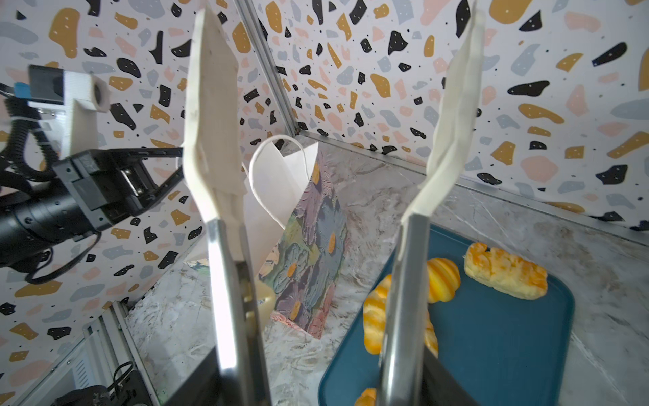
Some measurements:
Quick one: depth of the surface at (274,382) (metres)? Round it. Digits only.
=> 0.41
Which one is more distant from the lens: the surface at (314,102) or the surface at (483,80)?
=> surface at (314,102)
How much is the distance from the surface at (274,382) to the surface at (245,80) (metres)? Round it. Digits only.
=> 0.70
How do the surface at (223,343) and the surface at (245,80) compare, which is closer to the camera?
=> surface at (223,343)
